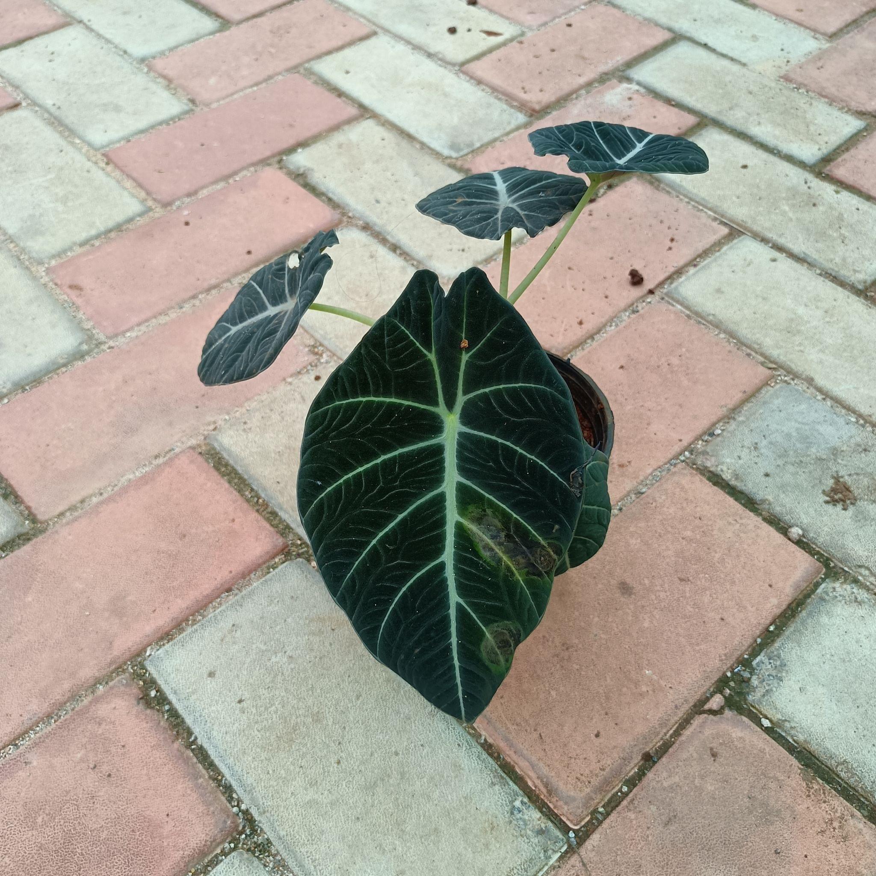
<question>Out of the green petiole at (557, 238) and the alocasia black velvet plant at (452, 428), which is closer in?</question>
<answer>The alocasia black velvet plant.</answer>
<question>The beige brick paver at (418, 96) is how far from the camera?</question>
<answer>~40.2 inches.</answer>
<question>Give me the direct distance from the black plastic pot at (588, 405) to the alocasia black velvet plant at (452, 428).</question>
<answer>~5.7 inches.</answer>
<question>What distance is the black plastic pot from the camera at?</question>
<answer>~27.4 inches.</answer>
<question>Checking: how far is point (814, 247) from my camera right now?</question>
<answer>~34.9 inches.</answer>
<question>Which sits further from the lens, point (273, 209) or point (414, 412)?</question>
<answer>Point (273, 209).</answer>
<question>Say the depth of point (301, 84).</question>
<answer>~40.9 inches.</answer>
